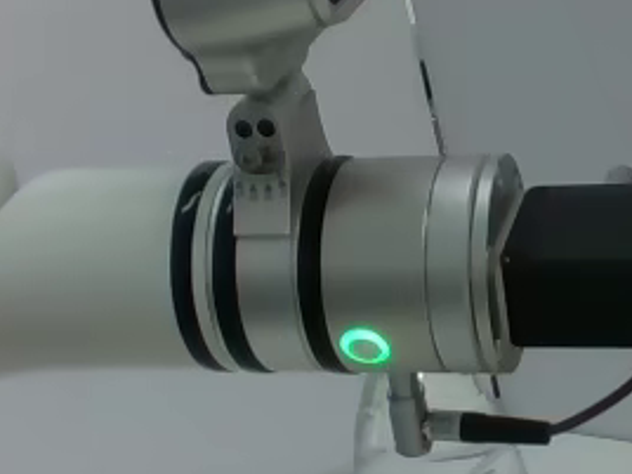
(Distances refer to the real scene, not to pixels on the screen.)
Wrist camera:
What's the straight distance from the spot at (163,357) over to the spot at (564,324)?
About 11.7cm.
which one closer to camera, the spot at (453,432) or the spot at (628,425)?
The spot at (453,432).
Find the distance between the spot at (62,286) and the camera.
About 40.9cm.
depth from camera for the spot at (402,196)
About 38.2cm.
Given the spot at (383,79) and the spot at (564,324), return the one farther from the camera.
The spot at (383,79).
